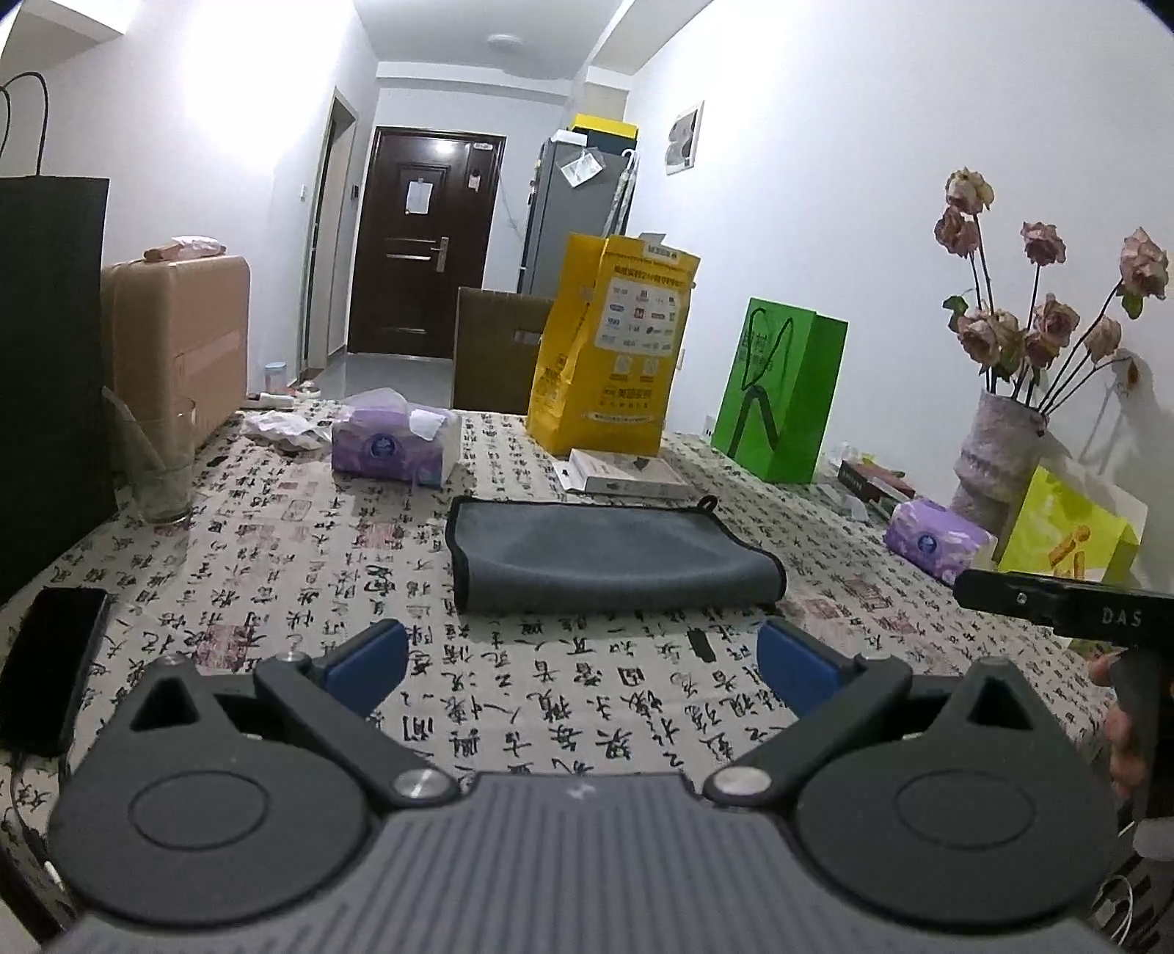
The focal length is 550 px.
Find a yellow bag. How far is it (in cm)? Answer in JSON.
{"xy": [613, 332], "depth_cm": 67.8}
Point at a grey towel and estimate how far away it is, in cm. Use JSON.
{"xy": [519, 558], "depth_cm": 44.3}
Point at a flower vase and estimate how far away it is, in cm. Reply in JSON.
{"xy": [1000, 455], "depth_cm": 62.1}
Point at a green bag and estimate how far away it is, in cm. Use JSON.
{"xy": [784, 372], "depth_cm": 77.0}
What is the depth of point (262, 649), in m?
0.31
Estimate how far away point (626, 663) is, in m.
0.37
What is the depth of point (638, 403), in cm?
74.4
